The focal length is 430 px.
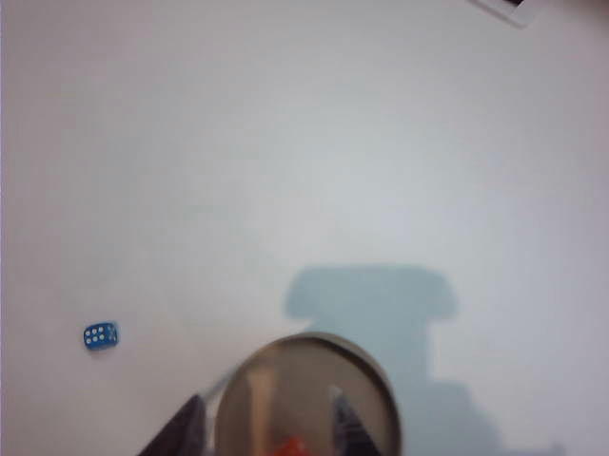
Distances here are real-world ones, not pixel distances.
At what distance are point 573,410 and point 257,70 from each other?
0.856 feet

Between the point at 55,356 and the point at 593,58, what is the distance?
36.3 centimetres

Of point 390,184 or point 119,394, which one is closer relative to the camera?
point 119,394

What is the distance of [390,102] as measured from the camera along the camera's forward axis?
27.1 centimetres

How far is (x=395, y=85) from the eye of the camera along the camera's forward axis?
0.275 metres

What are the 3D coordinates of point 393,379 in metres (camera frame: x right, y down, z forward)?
(0.042, 0.076, 0.216)

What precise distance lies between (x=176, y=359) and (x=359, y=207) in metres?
0.128

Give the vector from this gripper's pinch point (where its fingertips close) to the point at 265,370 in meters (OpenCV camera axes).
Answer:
(-0.004, 0.007, 0.036)

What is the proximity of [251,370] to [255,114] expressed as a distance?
0.182 metres

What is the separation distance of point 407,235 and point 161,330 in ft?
0.468

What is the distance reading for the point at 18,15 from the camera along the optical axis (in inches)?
12.23

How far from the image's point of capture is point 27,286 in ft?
0.791

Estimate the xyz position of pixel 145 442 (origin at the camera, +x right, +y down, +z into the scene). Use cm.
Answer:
(-8.0, 10.5, 21.1)

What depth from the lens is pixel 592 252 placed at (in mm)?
233

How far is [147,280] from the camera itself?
0.239m

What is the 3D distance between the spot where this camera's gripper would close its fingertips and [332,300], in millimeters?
136

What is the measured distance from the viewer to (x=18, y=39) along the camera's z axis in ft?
0.994

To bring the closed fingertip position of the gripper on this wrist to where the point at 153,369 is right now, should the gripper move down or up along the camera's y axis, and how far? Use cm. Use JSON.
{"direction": "down", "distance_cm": 3.6}

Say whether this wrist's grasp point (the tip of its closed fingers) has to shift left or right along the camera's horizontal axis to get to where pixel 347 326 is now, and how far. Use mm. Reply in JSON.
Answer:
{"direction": "right", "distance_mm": 29}

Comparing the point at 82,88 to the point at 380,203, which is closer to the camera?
the point at 380,203

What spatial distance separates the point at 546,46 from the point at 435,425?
243 millimetres

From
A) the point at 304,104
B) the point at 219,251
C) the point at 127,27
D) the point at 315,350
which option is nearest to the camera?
the point at 315,350

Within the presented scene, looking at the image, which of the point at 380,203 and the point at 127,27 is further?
the point at 127,27

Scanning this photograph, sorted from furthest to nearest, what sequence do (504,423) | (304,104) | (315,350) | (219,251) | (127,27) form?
1. (127,27)
2. (304,104)
3. (219,251)
4. (504,423)
5. (315,350)

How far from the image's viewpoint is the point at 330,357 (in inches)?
5.26

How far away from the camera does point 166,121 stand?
274 mm

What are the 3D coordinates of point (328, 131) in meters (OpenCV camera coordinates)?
(0.012, -0.059, 0.266)
